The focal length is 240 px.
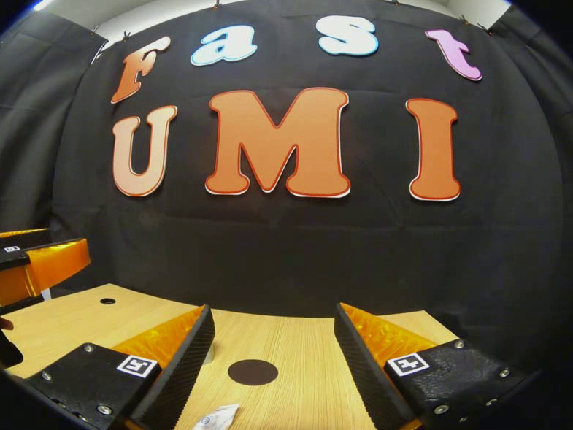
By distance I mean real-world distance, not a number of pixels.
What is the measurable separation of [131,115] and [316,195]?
2.190 feet

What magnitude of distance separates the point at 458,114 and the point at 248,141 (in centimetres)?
59.2

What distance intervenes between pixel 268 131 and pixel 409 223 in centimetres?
43.2

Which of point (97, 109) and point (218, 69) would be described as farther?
point (97, 109)

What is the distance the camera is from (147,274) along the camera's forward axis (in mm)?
646

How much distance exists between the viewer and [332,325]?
551mm

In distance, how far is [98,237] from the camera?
0.655 m

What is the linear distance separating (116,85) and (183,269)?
0.821 m

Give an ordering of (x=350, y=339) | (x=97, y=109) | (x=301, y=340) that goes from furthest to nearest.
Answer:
(x=97, y=109) > (x=301, y=340) > (x=350, y=339)

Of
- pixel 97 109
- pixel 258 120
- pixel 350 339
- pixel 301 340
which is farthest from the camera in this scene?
pixel 97 109

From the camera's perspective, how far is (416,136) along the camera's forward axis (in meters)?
0.491

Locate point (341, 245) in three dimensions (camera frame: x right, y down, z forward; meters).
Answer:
(0.135, 0.085, 0.555)

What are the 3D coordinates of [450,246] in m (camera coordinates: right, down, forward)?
(0.444, 0.099, 0.516)

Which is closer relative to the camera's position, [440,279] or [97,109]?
[440,279]

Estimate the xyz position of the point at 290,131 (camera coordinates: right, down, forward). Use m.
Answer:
(0.011, -0.223, 0.525)

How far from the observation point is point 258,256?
0.586 m

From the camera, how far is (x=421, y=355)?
69 millimetres

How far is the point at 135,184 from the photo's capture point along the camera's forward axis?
609mm

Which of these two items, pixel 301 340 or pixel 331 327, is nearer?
pixel 301 340

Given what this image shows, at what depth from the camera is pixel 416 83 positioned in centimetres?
46.9

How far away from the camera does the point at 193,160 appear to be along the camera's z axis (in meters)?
0.571

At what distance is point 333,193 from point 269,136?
21.6 centimetres

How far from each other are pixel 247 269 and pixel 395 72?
733 mm
